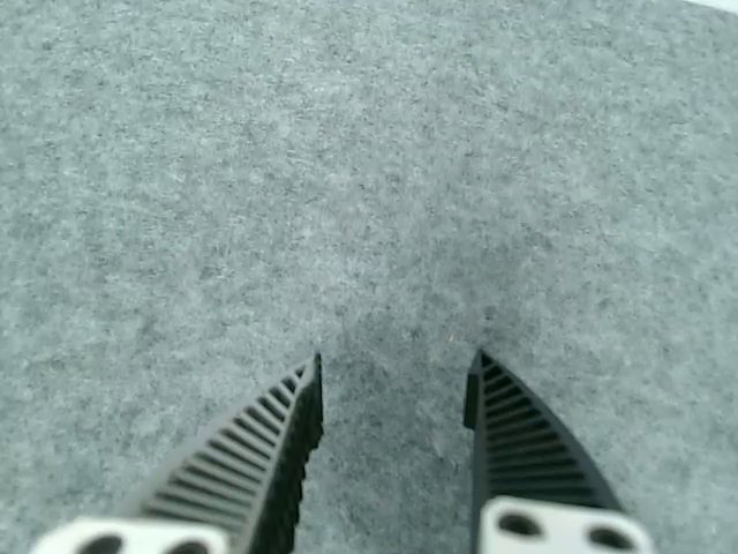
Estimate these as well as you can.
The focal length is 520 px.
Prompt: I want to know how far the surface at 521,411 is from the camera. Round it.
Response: Approx. 10cm.

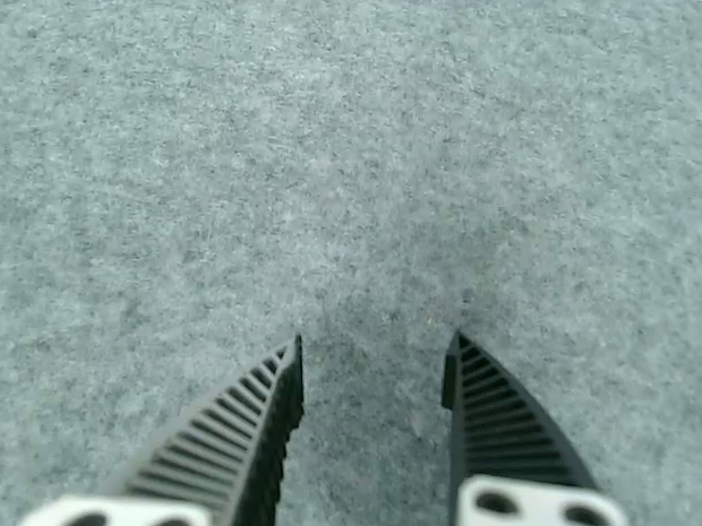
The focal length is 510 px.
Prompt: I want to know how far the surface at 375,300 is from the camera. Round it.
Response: Approx. 18cm.

